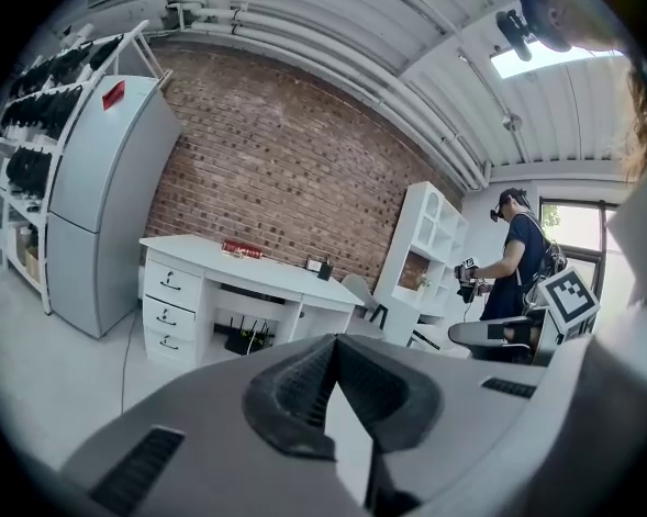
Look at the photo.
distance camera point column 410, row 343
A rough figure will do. Approximately 43 inches
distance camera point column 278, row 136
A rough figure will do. Approximately 45 inches
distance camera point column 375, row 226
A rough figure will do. Approximately 61 inches
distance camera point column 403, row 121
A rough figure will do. Approximately 51 inches
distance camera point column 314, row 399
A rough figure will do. Approximately 3 inches
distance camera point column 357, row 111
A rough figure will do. Approximately 51 inches
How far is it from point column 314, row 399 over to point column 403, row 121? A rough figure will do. Approximately 83 inches
